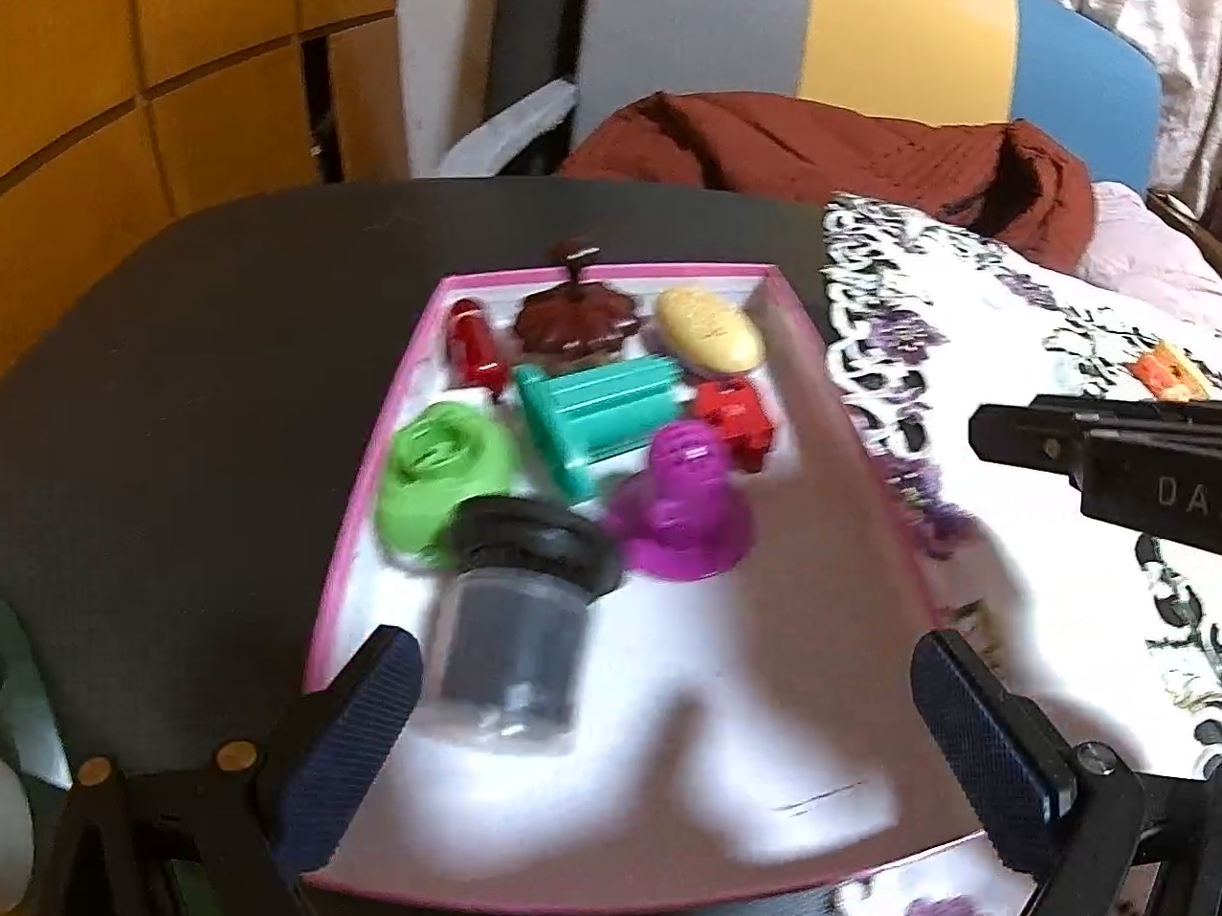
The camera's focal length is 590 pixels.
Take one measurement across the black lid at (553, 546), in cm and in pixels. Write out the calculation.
True size ~ 5.2 cm
Edges: (447, 525), (621, 560)
Size in pixels = sqrt((621 - 447)**2 + (560 - 525)**2) = 177 px
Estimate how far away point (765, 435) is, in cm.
24.8
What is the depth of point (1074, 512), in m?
0.244
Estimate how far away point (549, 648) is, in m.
0.149
